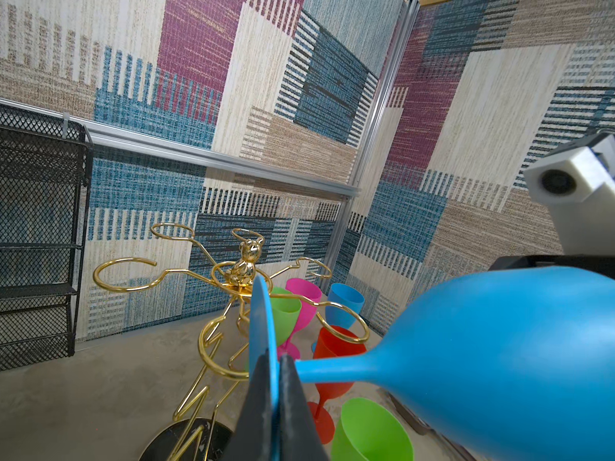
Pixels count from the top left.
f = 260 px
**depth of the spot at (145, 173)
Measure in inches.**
18.4

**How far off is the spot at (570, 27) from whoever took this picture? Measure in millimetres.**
628

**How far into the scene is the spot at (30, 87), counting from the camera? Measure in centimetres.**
31.3

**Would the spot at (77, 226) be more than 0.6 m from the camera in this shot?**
no

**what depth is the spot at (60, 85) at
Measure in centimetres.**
33.4

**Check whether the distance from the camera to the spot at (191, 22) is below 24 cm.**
no

